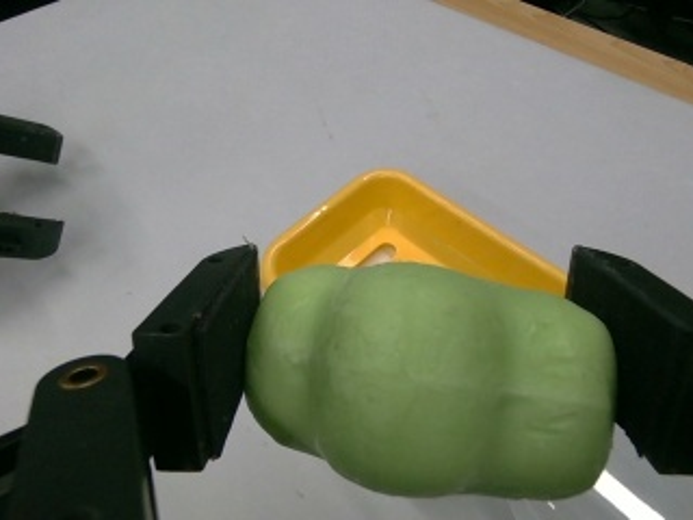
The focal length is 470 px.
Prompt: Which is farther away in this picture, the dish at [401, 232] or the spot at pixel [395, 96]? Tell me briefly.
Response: I think the spot at pixel [395, 96].

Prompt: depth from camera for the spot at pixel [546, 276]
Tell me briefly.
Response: Somewhere near 7.8 in.

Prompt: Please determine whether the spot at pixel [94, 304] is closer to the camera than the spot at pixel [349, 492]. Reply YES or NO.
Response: NO

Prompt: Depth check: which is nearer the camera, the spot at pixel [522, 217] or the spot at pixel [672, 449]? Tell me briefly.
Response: The spot at pixel [672, 449] is the nearer one.

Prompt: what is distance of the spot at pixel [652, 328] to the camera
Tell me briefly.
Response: Its depth is about 2.8 in.

